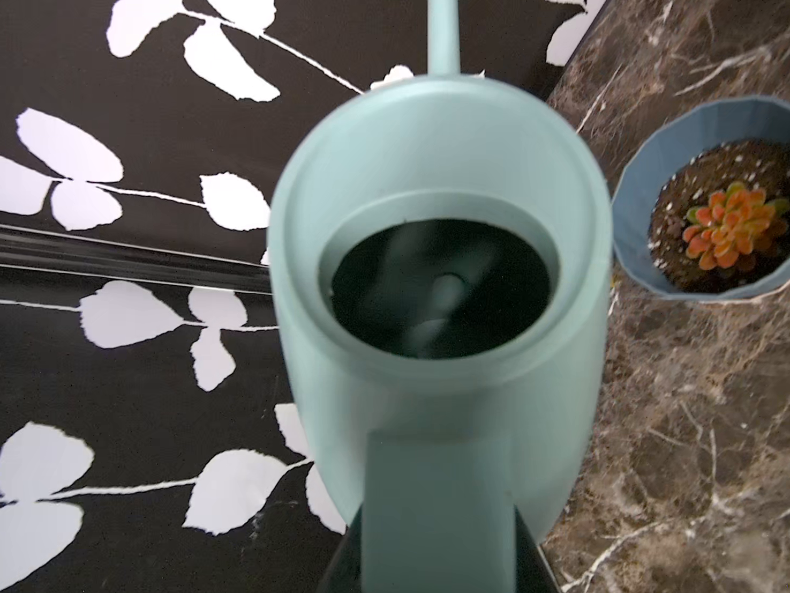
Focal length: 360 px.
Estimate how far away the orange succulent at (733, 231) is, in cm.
26.1
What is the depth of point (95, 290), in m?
0.457
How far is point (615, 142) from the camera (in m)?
0.452
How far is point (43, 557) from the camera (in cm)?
29.5
